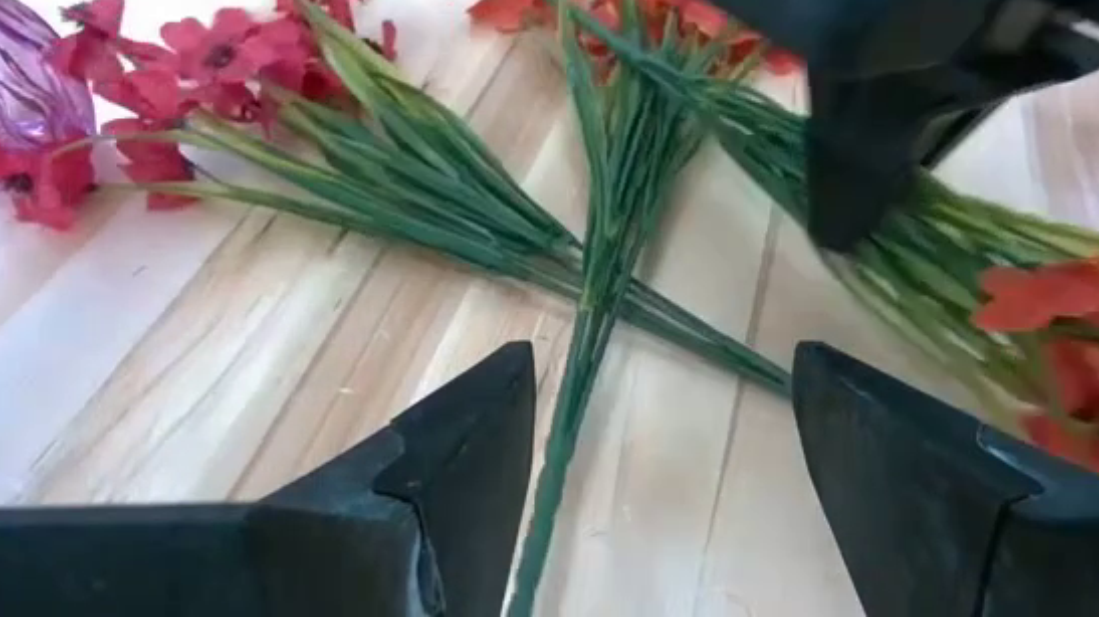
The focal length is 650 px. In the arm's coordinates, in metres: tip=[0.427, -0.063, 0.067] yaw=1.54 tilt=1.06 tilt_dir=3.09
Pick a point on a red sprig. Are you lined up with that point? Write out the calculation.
Red sprig: pixel (220, 65)
Where the gripper would land if it went straight down: (635, 523)
Offset right in the picture ≈ -0.137 m
Offset up in the picture ≈ 0.130 m
Picture right, in the arm's axes = (cos(yaw), sin(yaw)) = (cos(1.54), sin(1.54)) = (0.031, 1.000)
Picture up, in the arm's axes = (-sin(yaw), cos(yaw)) = (-1.000, 0.031)
Move = offset right × picture right + offset up × picture up = -0.137 × (0.031, 1.000) + 0.130 × (-1.000, 0.031) = (-0.134, -0.133) m
Target = tip + move = (0.427, -0.063) + (-0.134, -0.133) = (0.293, -0.196) m
Length of the move = √((-0.134)² + (-0.133)²) = 0.189 m
Lined up (within 0.02 m)? 0.189 ≥ 0.02, so no
